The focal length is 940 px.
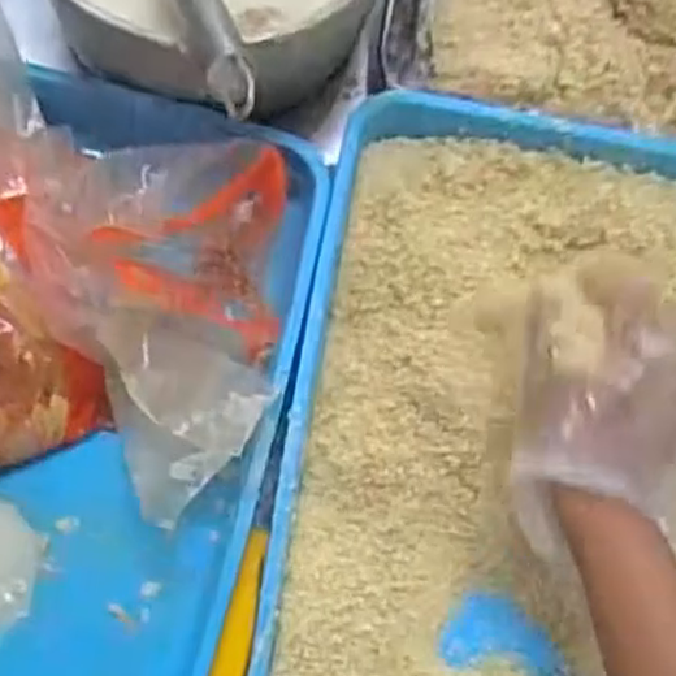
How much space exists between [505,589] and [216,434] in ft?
0.702

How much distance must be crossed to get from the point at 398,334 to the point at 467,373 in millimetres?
49

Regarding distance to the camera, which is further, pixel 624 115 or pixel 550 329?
pixel 624 115

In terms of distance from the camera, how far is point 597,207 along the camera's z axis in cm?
62.0

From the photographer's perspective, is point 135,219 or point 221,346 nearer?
point 135,219

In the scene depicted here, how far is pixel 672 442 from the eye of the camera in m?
0.513

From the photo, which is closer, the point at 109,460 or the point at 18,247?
the point at 18,247

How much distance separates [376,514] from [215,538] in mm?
102

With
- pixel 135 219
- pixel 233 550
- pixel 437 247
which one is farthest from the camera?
pixel 437 247

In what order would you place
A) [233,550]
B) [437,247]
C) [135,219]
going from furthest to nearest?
[437,247], [233,550], [135,219]

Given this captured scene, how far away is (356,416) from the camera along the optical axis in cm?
59.2

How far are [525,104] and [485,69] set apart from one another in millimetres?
34

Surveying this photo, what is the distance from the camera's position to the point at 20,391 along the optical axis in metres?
0.541

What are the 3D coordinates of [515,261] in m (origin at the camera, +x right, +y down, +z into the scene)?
(0.110, -0.045, 0.619)

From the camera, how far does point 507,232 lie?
0.620 m

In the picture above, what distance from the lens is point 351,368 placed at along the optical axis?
598 millimetres

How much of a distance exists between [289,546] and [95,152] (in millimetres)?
251

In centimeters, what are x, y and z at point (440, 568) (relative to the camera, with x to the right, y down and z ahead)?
(6.4, 14.4, 58.0)

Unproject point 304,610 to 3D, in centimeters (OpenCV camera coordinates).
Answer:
(-2.0, 16.7, 55.9)

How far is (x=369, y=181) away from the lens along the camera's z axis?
2.012 ft

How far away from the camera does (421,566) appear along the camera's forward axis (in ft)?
1.901

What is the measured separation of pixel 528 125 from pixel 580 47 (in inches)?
2.51

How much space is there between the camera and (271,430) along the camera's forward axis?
0.560m
